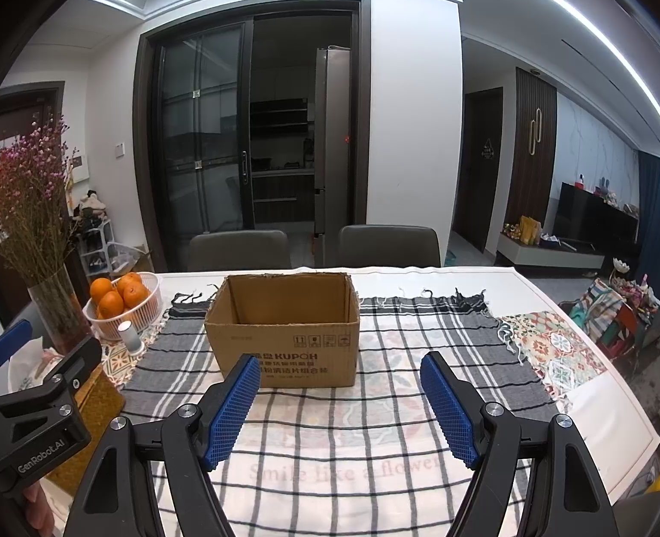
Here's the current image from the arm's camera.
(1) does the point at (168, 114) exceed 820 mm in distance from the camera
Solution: Yes
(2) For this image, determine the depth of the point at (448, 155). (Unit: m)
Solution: The point at (448, 155) sits about 1.45 m away.
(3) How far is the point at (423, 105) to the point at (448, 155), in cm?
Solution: Best guess: 35 cm.
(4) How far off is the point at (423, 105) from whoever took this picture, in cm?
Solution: Somewhere near 131 cm.
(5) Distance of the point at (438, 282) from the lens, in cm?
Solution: About 77 cm.
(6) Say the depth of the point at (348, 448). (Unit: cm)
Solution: Roughly 32 cm.
